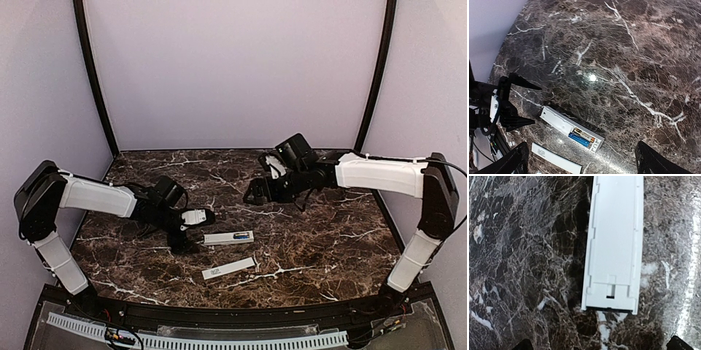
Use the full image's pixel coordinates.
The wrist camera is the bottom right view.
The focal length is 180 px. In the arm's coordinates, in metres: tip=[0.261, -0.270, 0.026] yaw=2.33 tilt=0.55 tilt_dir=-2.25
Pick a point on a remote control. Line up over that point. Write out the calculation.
Remote control: at (614, 234)
Where the gripper would land: (602, 340)
Error right in the picture ≈ 0.008 m
Error up in the picture ≈ 0.064 m
Picture right, in the arm's axes = (cos(yaw), sin(yaw)) = (cos(2.33), sin(2.33)) = (-0.688, 0.725)
Picture up, in the arm's axes = (-sin(yaw), cos(yaw)) = (-0.725, -0.688)
Move = error right × picture right + error up × picture up = 0.008 × (-0.688, 0.725) + 0.064 × (-0.725, -0.688) = (-0.052, -0.038) m
Target = tip + move = (0.261, -0.270) + (-0.052, -0.038) = (0.209, -0.308) m
Distance to move = √((-0.052)² + (-0.038)²) = 0.064 m
Lined up before moving (within 0.02 m)? 0.064 ≥ 0.02, so no
